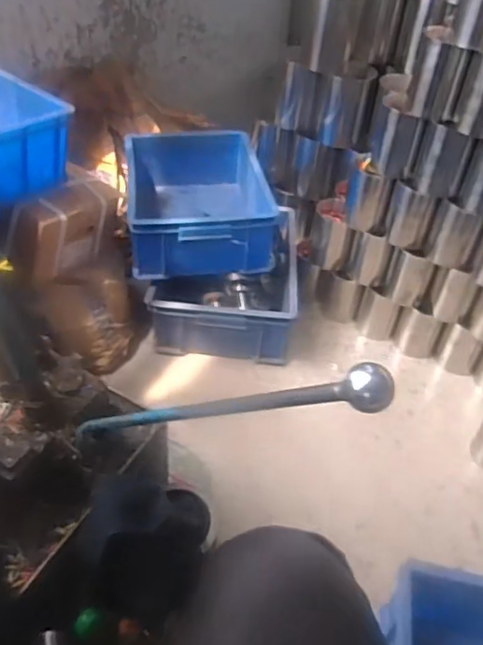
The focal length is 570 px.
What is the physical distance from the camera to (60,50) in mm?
1255

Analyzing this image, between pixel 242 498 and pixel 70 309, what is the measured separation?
43.7 centimetres

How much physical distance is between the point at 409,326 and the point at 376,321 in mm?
76

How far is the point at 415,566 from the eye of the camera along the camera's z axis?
775 mm

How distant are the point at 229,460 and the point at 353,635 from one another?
1.847 feet

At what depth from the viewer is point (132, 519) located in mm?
622

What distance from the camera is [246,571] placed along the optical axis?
0.421 m

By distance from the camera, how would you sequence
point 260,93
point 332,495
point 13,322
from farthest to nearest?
point 260,93 → point 332,495 → point 13,322

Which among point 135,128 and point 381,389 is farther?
point 135,128

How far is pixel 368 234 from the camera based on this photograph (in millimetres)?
1116

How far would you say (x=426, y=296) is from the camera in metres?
1.130

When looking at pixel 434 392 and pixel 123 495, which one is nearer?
pixel 123 495

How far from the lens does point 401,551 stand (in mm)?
965

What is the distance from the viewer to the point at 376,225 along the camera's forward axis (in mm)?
1092

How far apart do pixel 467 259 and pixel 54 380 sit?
0.737 m

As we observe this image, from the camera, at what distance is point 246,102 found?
2040 millimetres

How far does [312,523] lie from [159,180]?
802 millimetres

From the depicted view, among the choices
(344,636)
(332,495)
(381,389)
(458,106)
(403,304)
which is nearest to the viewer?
(381,389)

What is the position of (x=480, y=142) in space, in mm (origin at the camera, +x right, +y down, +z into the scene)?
(382, -288, 901)

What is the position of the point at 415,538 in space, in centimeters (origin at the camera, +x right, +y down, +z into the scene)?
(28.2, 34.8, 97.7)

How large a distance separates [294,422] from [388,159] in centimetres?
50.1

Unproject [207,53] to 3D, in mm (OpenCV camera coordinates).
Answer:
(-106, -849, 1737)
